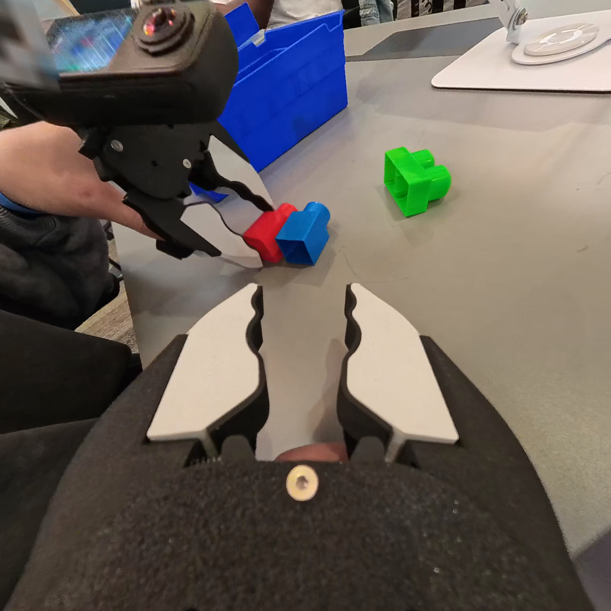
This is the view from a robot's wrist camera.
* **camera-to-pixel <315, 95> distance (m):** 0.37
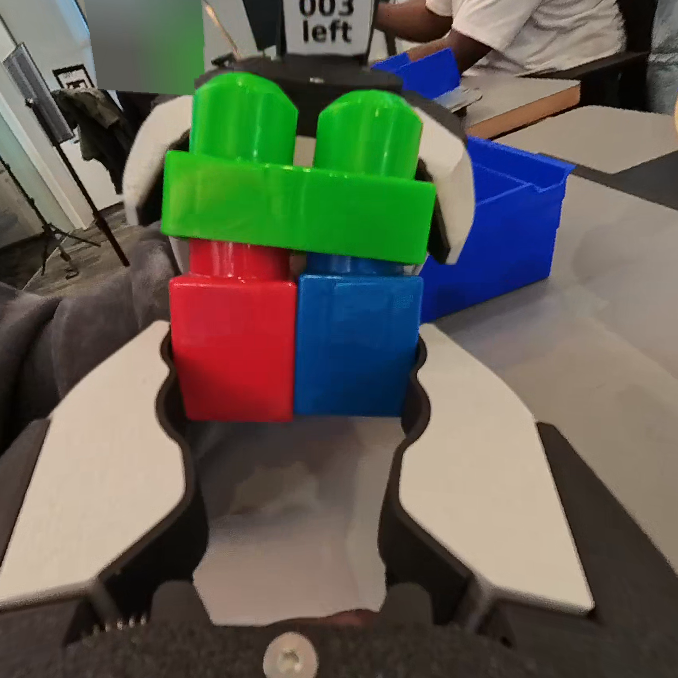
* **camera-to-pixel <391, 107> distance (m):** 0.10
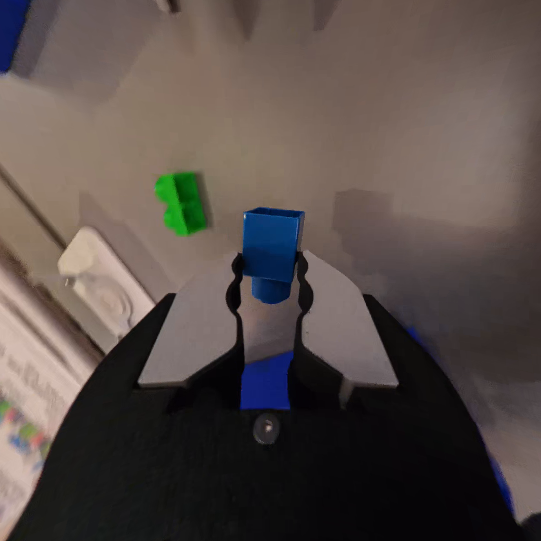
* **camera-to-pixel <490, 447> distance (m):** 0.28
